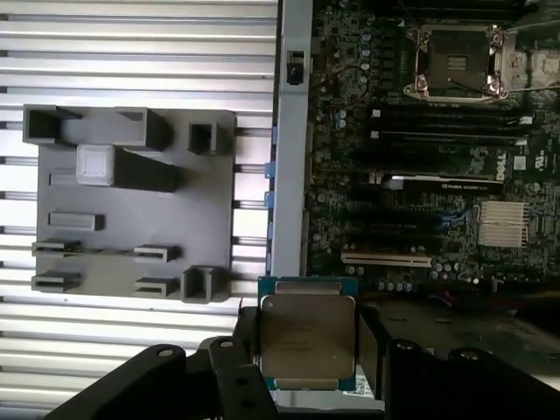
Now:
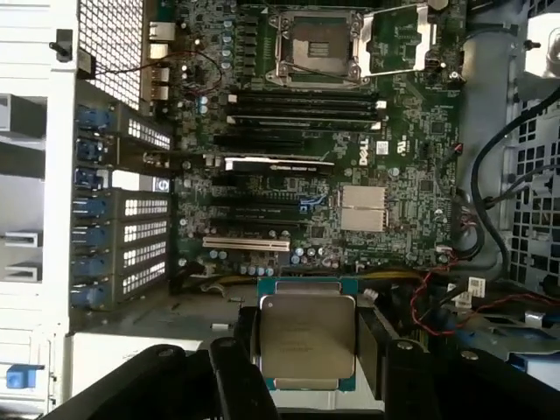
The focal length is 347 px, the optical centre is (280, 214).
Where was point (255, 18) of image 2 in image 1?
[392, 31]
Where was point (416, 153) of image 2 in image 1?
[554, 168]
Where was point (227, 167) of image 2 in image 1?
[393, 185]
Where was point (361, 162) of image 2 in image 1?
[498, 177]
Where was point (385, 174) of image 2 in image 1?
[523, 189]
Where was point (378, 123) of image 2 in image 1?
[523, 139]
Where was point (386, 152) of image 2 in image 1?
[523, 167]
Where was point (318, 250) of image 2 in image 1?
[454, 265]
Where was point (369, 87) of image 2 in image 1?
[508, 102]
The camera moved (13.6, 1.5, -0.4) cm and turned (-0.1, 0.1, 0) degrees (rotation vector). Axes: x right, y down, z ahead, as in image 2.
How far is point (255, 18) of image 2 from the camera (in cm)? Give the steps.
Match in image 1: (392, 31)
Lens distortion: small
With the camera's turn undone = (392, 31) rotated by (0.1, -0.1, 0) degrees = (391, 30)
Shift in x = 391 − 255 = 136 px
Pixels from centre = 391 − 280 = 111 px
Depth = (focal length × move right − pixels from centre × move ahead) / shift = (347 × 13.6 − 111 × (-0.4)) / 136 = (4719.2 − (-44.4)) / 136 = 4763.6 / 136 = 35.0 cm
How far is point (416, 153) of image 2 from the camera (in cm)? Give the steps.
Match in image 1: (554, 168)
Lens distortion: small
With the camera's turn undone = (554, 168) rotated by (0.1, -0.1, 0) degrees = (553, 167)
Shift in x = 553 − 416 = 137 px
Pixels from centre = 553 − 280 = 273 px
Depth = (focal length × move right − pixels from centre × move ahead) / shift = (347 × 13.6 − 273 × (-0.4)) / 137 = (4719.2 − (-109.2)) / 137 = 4828.4 / 137 = 35.2 cm
